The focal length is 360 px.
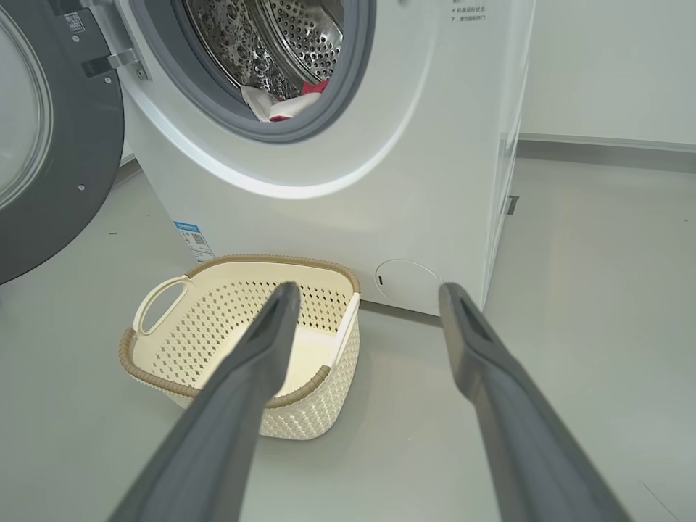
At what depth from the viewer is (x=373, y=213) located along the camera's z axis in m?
0.497

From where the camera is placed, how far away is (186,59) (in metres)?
0.505

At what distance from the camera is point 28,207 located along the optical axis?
1.435 feet

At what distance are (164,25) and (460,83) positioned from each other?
0.385 meters

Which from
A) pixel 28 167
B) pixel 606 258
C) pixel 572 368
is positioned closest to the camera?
pixel 28 167

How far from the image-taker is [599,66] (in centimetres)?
80.8

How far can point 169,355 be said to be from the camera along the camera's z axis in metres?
0.491

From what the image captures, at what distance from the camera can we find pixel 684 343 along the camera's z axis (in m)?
0.513

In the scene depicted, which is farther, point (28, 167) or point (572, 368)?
point (572, 368)

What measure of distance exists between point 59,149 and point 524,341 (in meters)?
0.690

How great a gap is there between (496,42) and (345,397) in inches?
18.07

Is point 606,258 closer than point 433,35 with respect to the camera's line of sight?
No

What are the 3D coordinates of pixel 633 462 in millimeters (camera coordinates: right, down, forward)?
(339, 239, 395)

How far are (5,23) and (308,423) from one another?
554mm

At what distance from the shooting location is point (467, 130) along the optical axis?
385mm

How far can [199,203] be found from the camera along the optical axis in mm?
625

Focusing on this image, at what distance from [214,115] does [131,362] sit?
342 mm

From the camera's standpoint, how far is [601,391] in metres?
0.472

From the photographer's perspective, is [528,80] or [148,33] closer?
[148,33]

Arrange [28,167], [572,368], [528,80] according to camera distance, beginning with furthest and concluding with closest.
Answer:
[528,80], [572,368], [28,167]

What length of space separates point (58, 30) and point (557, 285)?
2.639 feet

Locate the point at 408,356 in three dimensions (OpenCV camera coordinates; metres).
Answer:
(0.096, 0.151, 0.563)

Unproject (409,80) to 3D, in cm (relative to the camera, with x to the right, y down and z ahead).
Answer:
(6.4, -18.7, 38.6)
